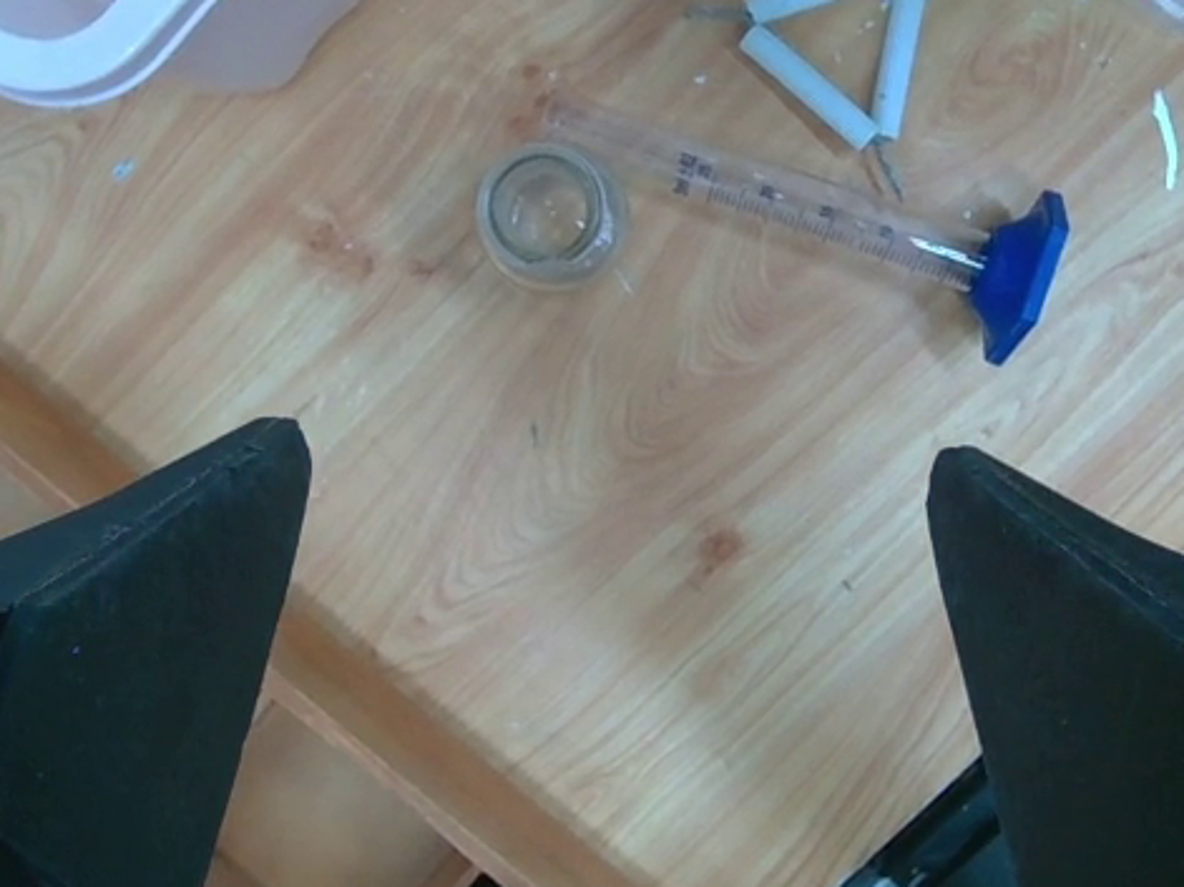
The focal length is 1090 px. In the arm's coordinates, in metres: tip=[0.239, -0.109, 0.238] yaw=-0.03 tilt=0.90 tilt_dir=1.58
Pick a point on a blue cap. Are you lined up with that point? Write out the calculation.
Blue cap: at (1024, 250)
Going straight down, the gripper lands at: (646, 389)
Gap right in the image ≈ 0.116 m
Gap up in the image ≈ 0.047 m
Image right, in the arm's axes = (cos(yaw), sin(yaw)) = (cos(-0.03), sin(-0.03)) = (1.000, -0.030)
Image up, in the arm's axes = (-sin(yaw), cos(yaw)) = (0.030, 1.000)
Move = gap right × image right + gap up × image up = 0.116 × (1.000, -0.030) + 0.047 × (0.030, 1.000) = (0.117, 0.044) m
Goal = tip + move = (0.239, -0.109) + (0.117, 0.044) = (0.356, -0.065) m
Length of the move = √(0.117² + 0.044²) = 0.125 m
Lined up (within 0.02 m)? 0.125 ≥ 0.02, so no
